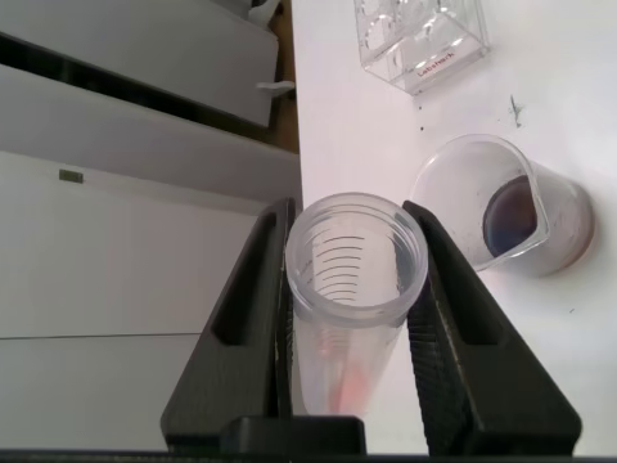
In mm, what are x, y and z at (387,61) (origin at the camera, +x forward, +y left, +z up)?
(352, -67, 145)

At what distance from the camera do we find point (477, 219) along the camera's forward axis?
303 millimetres

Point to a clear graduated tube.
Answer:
[354,290]

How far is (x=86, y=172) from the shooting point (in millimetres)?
839

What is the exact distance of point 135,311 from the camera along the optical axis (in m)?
1.050

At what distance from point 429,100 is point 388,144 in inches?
2.20

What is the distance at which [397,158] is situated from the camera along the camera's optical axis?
1.316ft

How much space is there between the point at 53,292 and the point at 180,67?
98.6 cm

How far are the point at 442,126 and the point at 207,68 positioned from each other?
145.9cm

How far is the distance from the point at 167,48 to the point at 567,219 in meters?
1.585

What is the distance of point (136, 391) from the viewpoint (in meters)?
1.057

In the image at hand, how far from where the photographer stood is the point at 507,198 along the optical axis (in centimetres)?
29.7

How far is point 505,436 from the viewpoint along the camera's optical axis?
0.063 meters

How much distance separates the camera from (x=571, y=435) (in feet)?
0.206

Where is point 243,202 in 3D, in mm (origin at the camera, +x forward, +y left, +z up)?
(1084, 169, 76)

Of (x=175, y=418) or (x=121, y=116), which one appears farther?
(x=121, y=116)

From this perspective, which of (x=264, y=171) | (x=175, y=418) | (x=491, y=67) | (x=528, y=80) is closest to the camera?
(x=175, y=418)

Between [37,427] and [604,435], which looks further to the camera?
[37,427]
